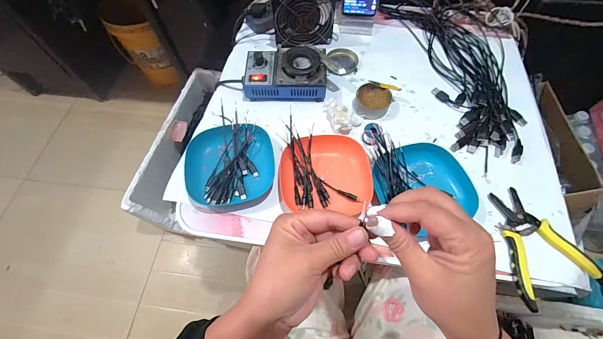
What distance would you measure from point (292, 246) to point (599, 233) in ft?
3.499

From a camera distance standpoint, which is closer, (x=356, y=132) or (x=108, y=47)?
(x=356, y=132)

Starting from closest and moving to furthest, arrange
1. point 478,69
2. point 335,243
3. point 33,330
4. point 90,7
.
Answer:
point 335,243 < point 478,69 < point 33,330 < point 90,7

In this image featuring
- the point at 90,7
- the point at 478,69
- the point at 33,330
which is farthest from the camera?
the point at 90,7

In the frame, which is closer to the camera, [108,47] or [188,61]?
[188,61]

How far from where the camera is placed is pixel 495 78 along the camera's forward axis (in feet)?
1.749

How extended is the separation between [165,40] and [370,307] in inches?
37.34

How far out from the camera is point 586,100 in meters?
0.814

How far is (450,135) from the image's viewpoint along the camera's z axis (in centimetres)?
48.7

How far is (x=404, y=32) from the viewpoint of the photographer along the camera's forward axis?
0.608m

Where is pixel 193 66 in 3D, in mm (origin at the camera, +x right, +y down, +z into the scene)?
(-382, -361, 985)

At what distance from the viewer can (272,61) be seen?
52.5 centimetres

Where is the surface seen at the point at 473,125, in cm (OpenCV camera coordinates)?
(29.8, -7.7, 48.4)

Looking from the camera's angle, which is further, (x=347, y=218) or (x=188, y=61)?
(x=188, y=61)

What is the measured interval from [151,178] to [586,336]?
116.3 centimetres

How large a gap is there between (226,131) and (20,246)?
3.899 ft

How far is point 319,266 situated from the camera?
0.758 ft

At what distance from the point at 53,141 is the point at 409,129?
4.296 feet

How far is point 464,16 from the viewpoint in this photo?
611mm

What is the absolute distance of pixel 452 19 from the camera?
2.030 ft

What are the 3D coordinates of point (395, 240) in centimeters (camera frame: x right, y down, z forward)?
(7.5, 5.7, 22.3)

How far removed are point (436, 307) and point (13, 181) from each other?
1.376 metres

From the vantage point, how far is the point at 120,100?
1.257 meters
